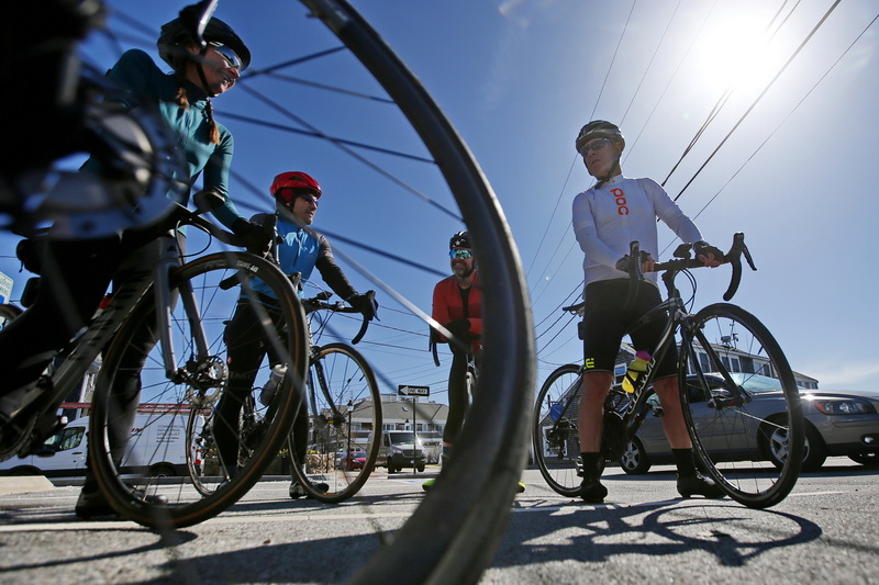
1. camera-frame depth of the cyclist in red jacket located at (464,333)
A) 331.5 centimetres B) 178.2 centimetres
A)
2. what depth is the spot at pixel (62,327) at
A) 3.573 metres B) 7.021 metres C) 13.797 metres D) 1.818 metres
D)
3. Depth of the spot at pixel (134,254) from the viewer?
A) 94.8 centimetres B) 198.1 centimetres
B)
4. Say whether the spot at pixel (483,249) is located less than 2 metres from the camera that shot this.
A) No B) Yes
B)
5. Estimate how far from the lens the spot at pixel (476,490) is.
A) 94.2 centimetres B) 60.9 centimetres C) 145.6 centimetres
A)
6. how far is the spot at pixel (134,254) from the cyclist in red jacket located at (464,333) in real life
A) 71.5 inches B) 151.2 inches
A)
